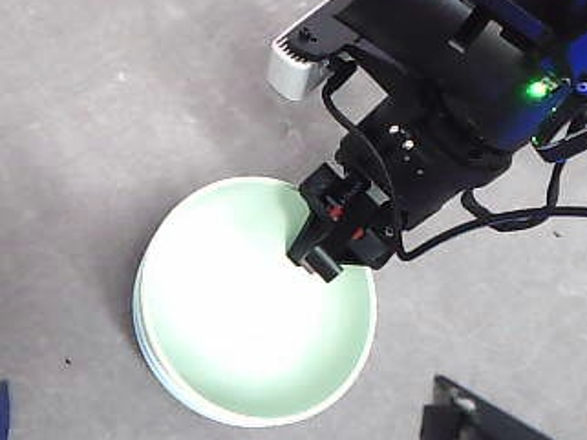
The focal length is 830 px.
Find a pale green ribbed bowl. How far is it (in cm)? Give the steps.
Location: (251, 340)
Endpoints: (166, 218), (332, 400)
Apparent size = sqrt((332 - 166)**2 + (400 - 218)**2) = 246 px
True size ~ 14.1 cm
Depth = focal length * true size / apparent size = 830 * 14.1 / 246 = 47.6 cm
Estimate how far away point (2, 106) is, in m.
0.596
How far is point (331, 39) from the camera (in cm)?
37.6
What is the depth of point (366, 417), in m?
0.518
